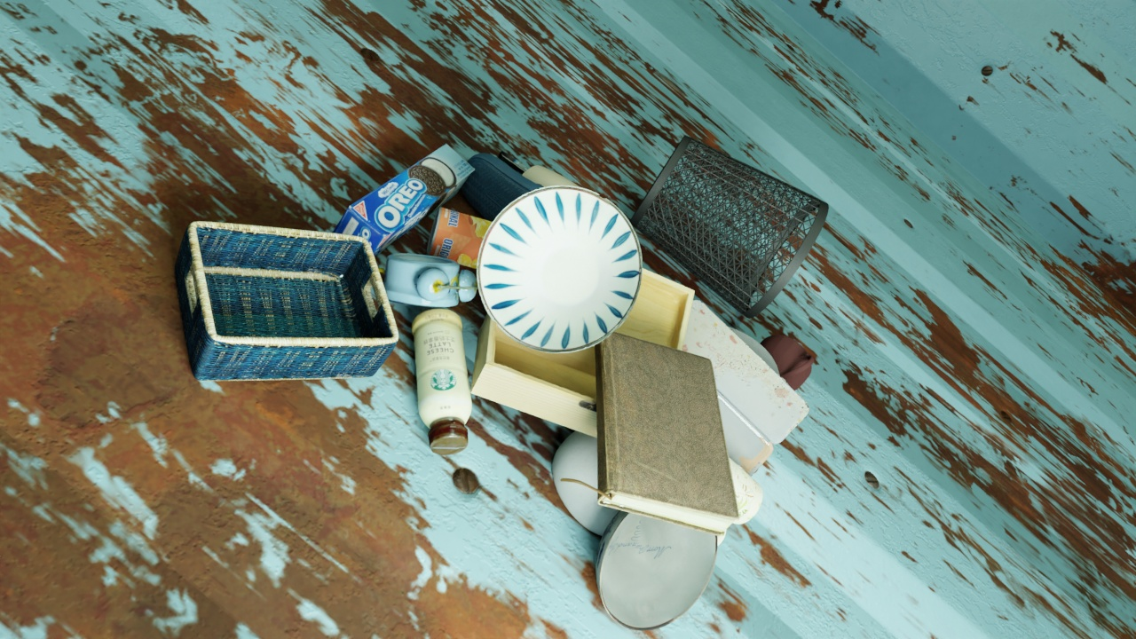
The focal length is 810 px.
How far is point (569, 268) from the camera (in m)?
0.848
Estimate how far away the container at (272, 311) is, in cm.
81.5
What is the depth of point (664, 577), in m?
0.829
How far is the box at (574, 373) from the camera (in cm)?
96.1
